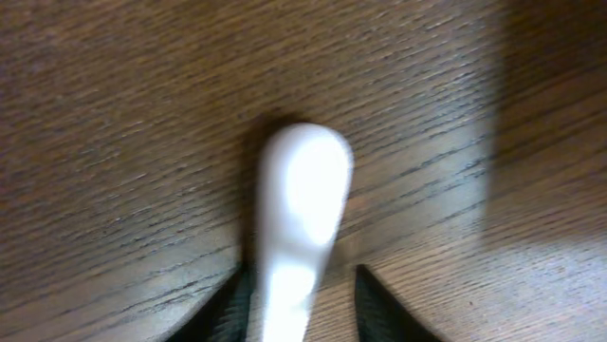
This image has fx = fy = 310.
How much further from the camera does point (354, 327) appear to be than point (222, 183)?
(1) 40 millimetres (2) 24 millimetres

(2) 24 millimetres

How much further from the camera does point (282, 325) appear to be than point (308, 19)?
(1) 14 millimetres (2) 29 millimetres

(2) 29 millimetres

what's the real distance point (282, 325) to point (25, 324)
(1) 81 millimetres (2) 165 millimetres

(1) 81 millimetres

Does point (485, 66) sit beyond the 30 millimetres mark from the camera?
(1) Yes (2) No

(1) Yes

Estimate how far from the lens point (389, 200) is.
(1) 153 millimetres (2) 56 millimetres (3) 251 millimetres (4) 93 millimetres

(4) 93 millimetres

I'd like the distance from the camera to point (25, 324).
(1) 56 millimetres (2) 97 millimetres (3) 168 millimetres

(2) 97 millimetres

Point (485, 66) to point (389, 200), how far?
(1) 45 millimetres (2) 5 millimetres (3) 10 millimetres (4) 21 millimetres

(1) 45 millimetres

